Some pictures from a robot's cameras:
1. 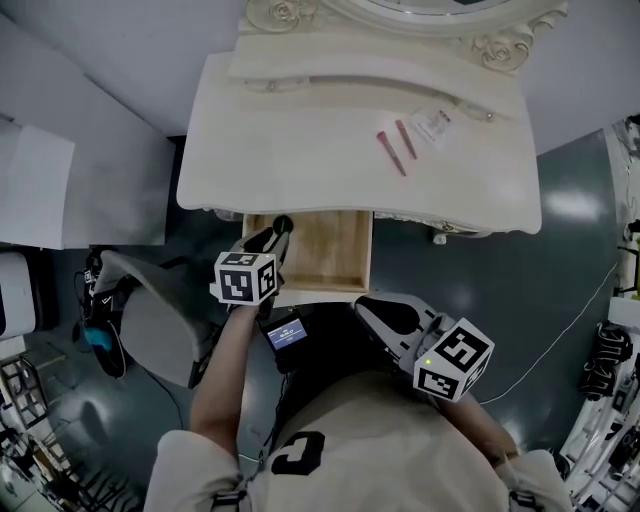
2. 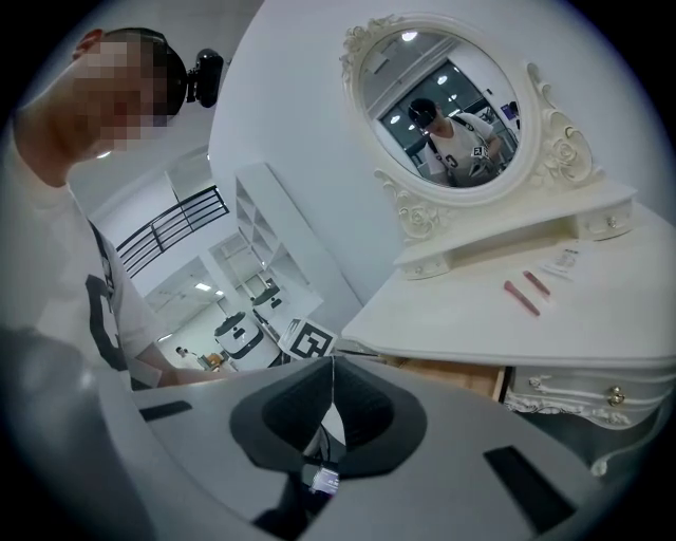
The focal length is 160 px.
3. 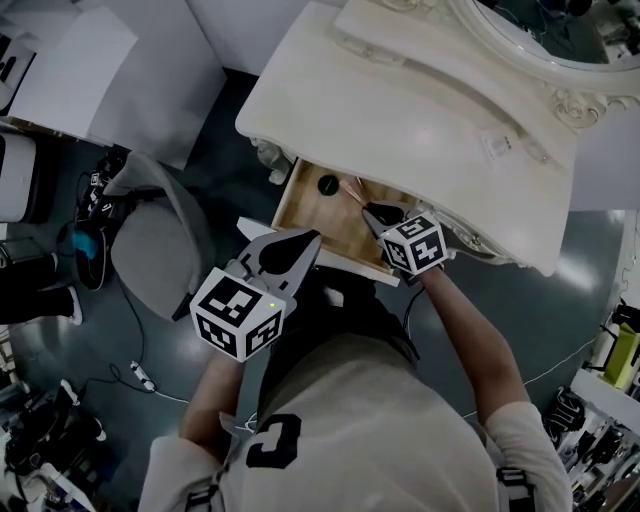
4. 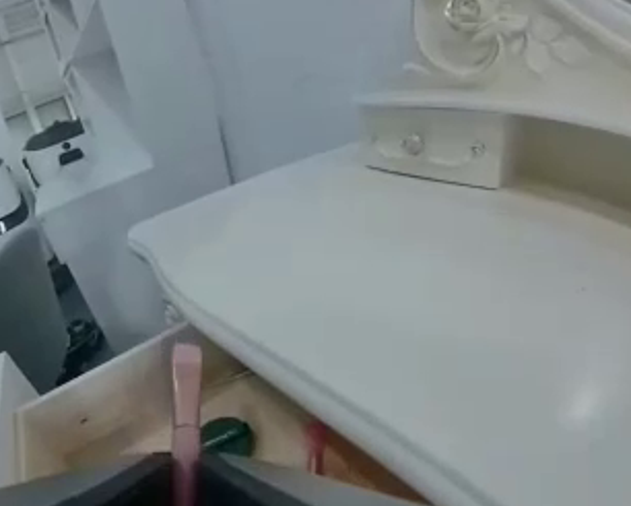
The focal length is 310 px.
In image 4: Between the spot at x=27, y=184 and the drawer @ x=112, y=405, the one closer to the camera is the drawer @ x=112, y=405.
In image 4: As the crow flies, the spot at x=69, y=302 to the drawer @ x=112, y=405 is 171 cm.
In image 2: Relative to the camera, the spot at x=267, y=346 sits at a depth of 201 cm.
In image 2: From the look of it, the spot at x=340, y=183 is 73 cm from the camera.
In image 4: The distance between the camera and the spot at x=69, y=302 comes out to 141 cm.
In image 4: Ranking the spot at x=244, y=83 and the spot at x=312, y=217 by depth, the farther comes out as the spot at x=244, y=83.
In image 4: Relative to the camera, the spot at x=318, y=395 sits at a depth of 14 cm.
